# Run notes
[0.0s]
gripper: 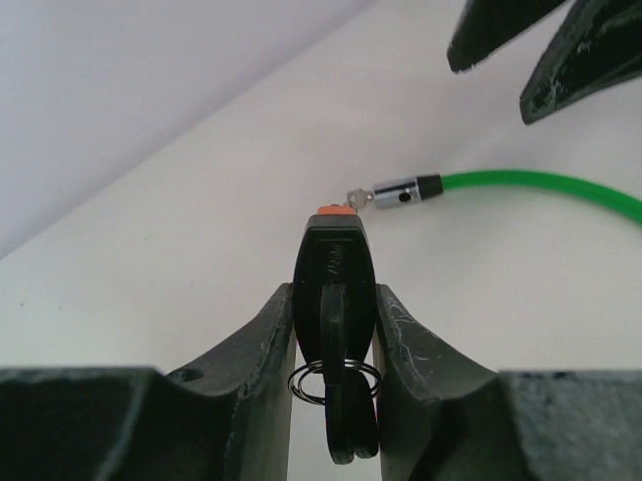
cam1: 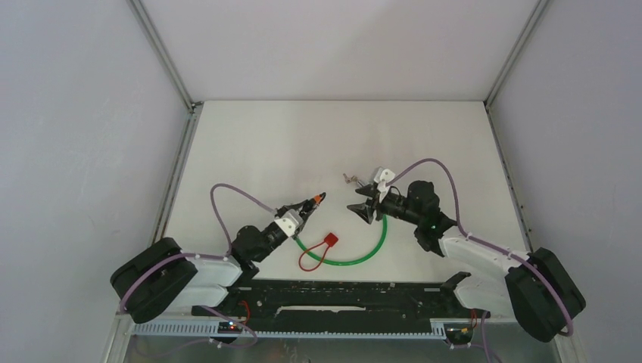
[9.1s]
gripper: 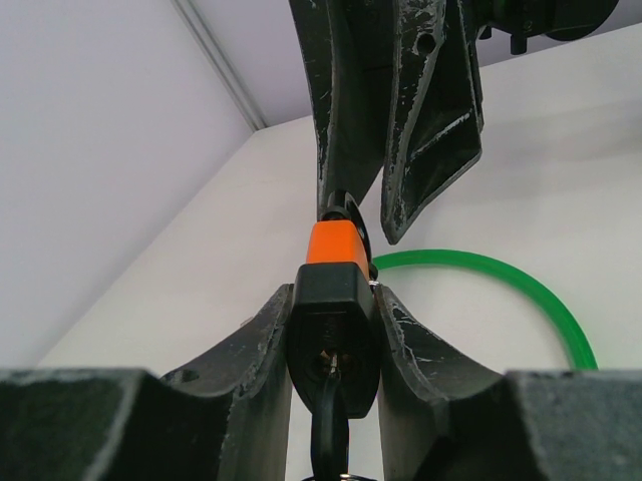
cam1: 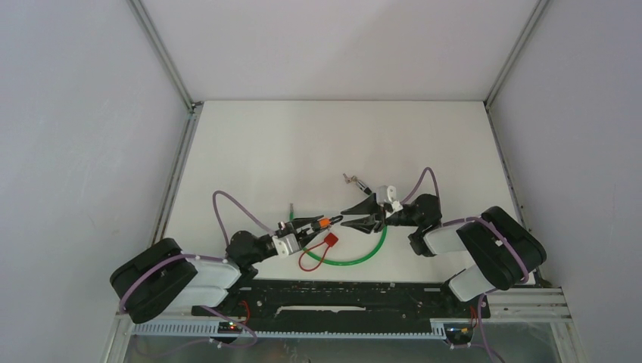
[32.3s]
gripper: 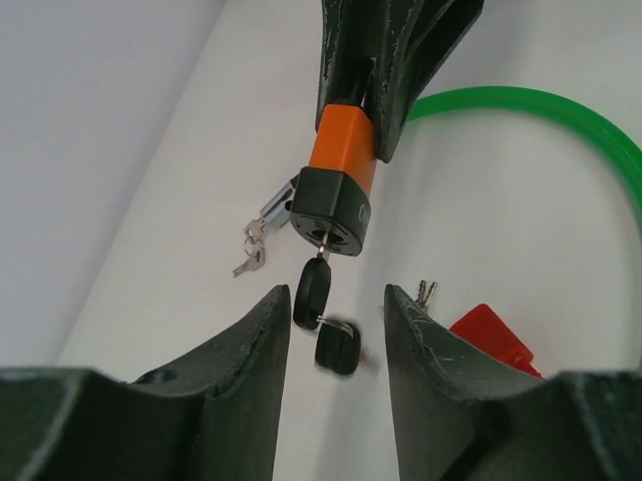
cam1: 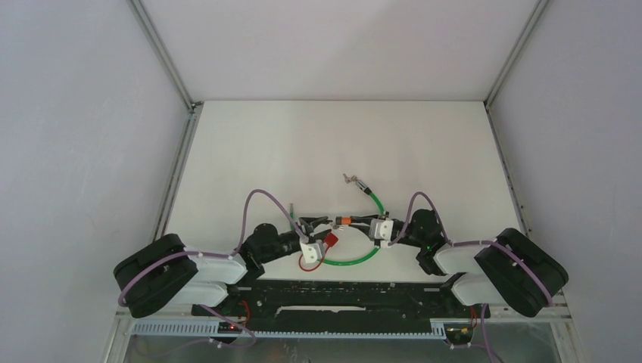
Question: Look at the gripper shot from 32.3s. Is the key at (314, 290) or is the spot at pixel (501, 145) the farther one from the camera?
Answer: spot at pixel (501, 145)

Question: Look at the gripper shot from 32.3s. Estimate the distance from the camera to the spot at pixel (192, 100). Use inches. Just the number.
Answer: 26.5

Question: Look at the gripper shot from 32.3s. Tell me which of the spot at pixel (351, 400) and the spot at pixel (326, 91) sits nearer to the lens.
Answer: spot at pixel (326, 91)

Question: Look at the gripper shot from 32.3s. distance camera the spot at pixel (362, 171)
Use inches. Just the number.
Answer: 5.6

